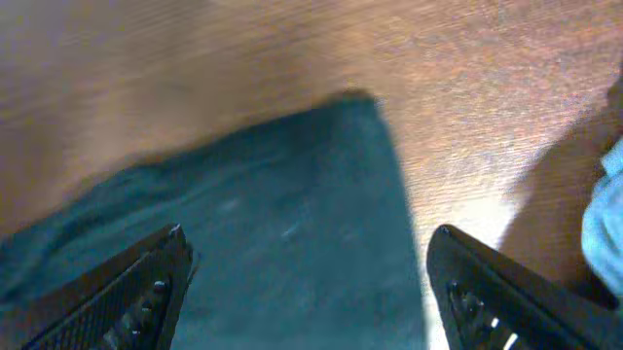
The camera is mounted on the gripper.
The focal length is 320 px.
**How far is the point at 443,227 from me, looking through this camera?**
Maybe 0.09 metres.

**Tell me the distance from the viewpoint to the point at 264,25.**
About 0.17 metres from the camera.

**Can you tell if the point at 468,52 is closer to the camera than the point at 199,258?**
Yes.

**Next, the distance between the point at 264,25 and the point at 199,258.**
Somewhere around 0.14 metres.

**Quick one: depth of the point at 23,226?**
Approximately 0.22 metres.

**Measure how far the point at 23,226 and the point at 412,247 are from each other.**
The distance is about 0.26 metres.

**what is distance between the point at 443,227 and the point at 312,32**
Roughly 0.13 metres.

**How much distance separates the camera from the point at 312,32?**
I'd estimate 0.17 metres.

